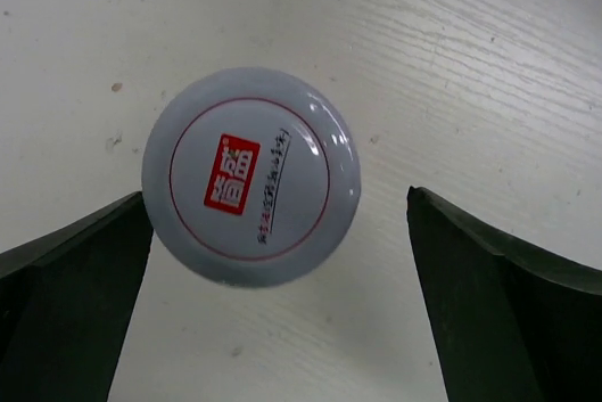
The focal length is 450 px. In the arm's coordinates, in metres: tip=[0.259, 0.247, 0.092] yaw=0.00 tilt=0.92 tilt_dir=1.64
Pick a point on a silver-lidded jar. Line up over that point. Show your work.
Silver-lidded jar: at (250, 178)
Spot straight below the gripper: (280, 199)
Offset right in the picture: about -0.004 m
Offset up in the picture: about 0.008 m
Picture right, in the arm's axes = (cos(yaw), sin(yaw)) = (cos(0.00), sin(0.00)) = (1.000, 0.000)
Picture up, in the arm's axes = (-sin(yaw), cos(yaw)) = (0.000, 1.000)
Move = offset right * picture right + offset up * picture up = -0.004 * (1.000, 0.000) + 0.008 * (0.000, 1.000) = (-0.004, 0.008) m
New position = tip + move = (0.259, 0.247) + (-0.004, 0.008) = (0.255, 0.255) m
Distance to move = sqrt((-0.004)^2 + 0.008^2) = 0.009 m
Lined up before the move (within 0.02 m)? 0.009 < 0.02, so yes
